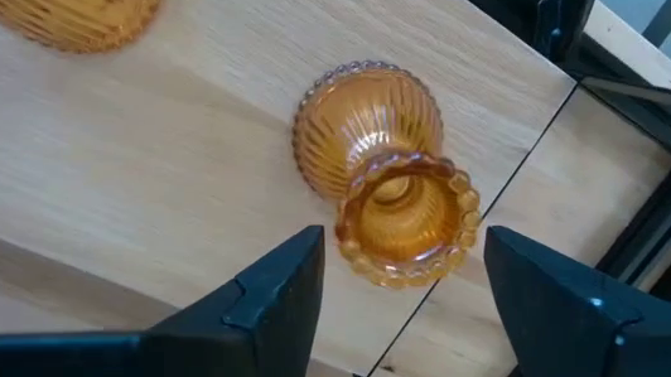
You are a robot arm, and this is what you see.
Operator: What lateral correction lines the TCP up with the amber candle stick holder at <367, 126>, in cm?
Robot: 1.2 cm to the left
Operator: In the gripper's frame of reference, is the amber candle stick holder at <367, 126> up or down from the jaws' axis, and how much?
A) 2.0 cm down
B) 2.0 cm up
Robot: B
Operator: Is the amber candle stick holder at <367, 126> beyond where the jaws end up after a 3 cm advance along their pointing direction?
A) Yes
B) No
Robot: A
